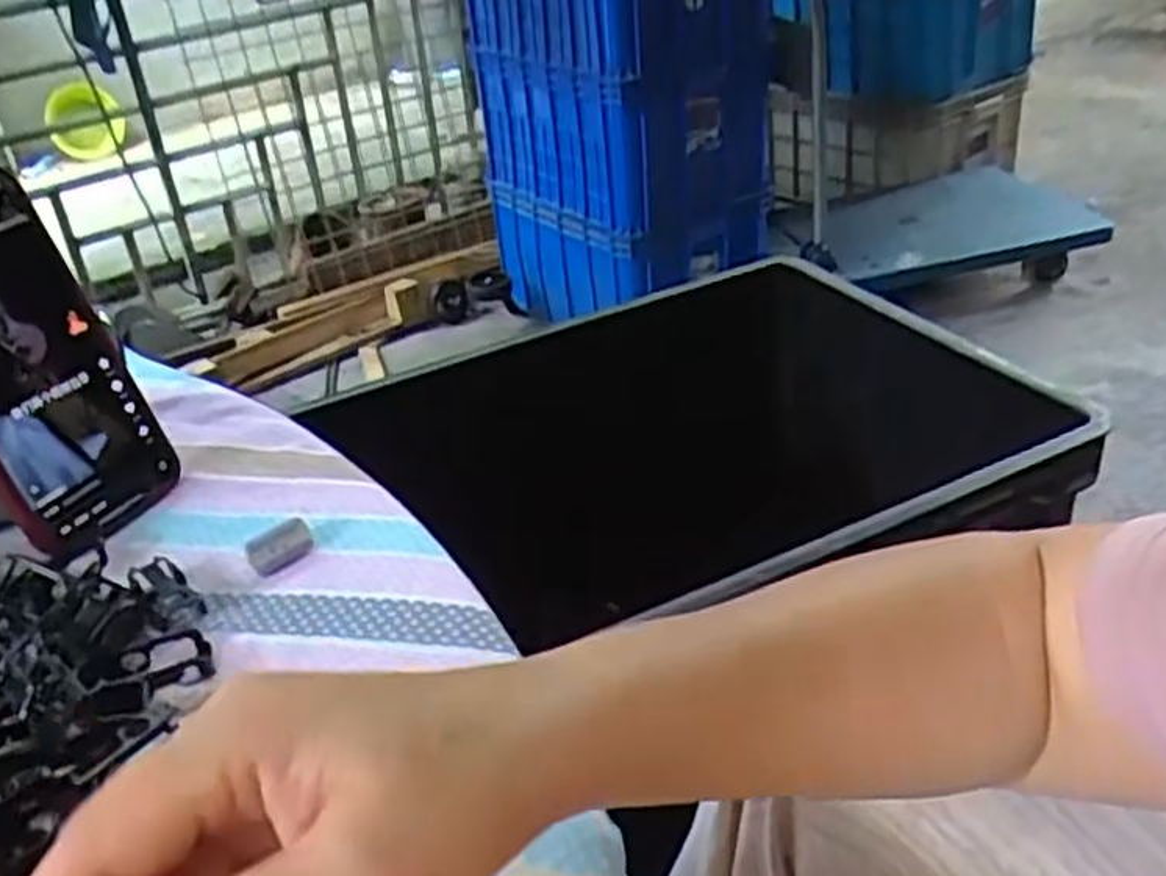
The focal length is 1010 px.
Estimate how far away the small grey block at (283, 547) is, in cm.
41.3
